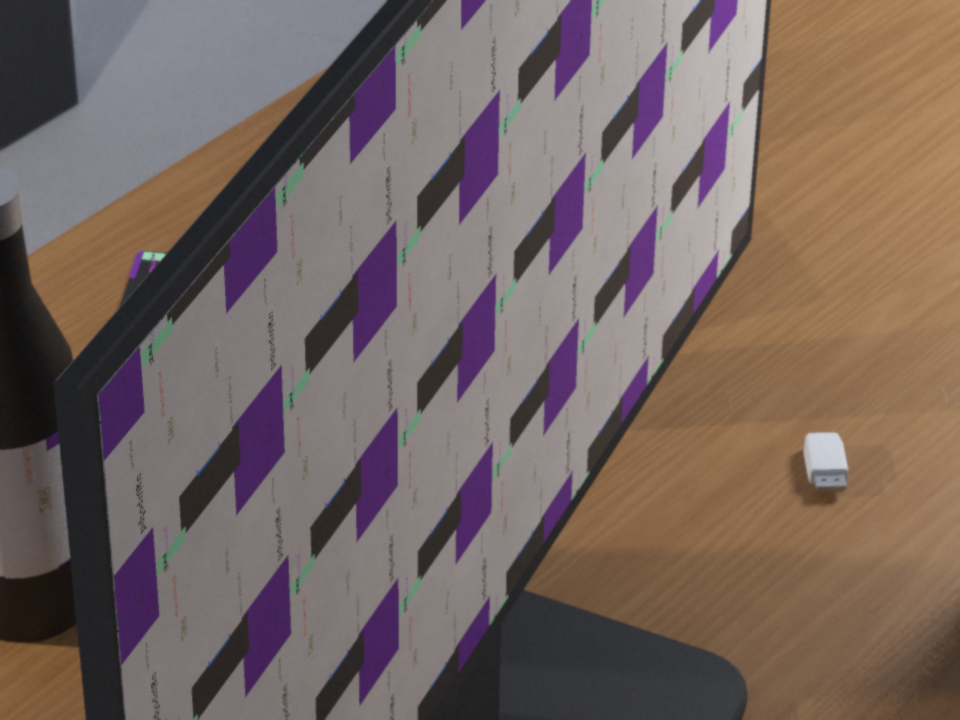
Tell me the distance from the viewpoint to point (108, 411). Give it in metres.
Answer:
About 0.91 meters.
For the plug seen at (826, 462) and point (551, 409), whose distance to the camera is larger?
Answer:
The plug seen at (826, 462).
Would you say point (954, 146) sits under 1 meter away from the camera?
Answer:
No.
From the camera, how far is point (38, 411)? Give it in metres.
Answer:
About 1.36 meters.
